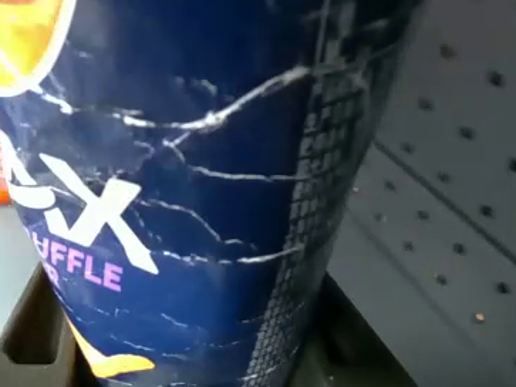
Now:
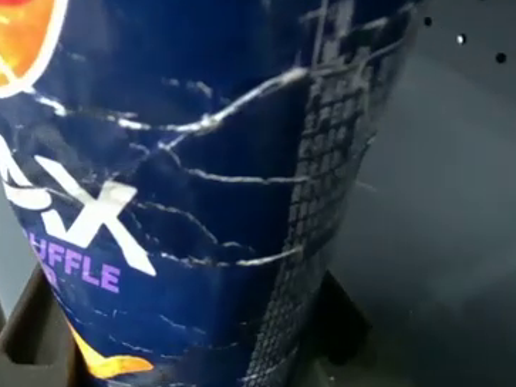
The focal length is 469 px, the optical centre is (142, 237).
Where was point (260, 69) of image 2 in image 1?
on the gripper
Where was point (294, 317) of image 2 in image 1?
on the gripper
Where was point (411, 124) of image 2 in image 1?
hidden
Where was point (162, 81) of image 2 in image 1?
on the gripper
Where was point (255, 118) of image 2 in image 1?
on the gripper
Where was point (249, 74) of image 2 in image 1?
on the gripper
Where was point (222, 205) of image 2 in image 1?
on the gripper
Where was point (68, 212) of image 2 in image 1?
on the gripper
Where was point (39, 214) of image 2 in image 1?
on the gripper
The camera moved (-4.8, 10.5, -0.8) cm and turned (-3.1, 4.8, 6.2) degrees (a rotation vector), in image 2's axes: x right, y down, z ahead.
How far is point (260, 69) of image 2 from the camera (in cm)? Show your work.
Same point in image 1: it moves with the camera, so can't triangulate
Depth by eye ≈ 4.5 cm
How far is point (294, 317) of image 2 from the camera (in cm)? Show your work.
Same point in image 1: it moves with the camera, so can't triangulate
Depth by eye ≈ 7.6 cm
